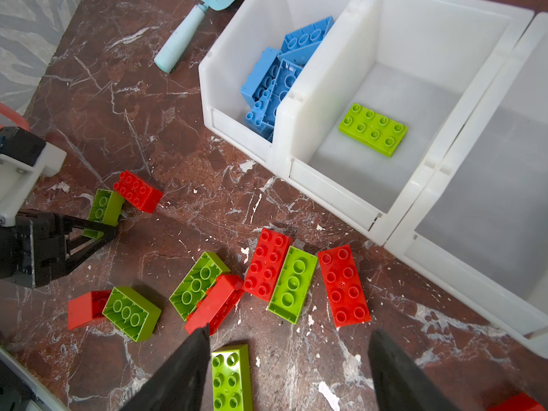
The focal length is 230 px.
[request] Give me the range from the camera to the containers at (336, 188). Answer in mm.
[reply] 203 millimeters
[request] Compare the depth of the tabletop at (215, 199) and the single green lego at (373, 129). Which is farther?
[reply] the tabletop
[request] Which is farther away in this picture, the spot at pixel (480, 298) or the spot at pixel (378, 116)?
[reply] the spot at pixel (378, 116)
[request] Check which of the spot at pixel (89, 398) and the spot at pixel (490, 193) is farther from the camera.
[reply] the spot at pixel (89, 398)
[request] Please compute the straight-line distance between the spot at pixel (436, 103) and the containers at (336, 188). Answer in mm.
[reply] 144 millimeters
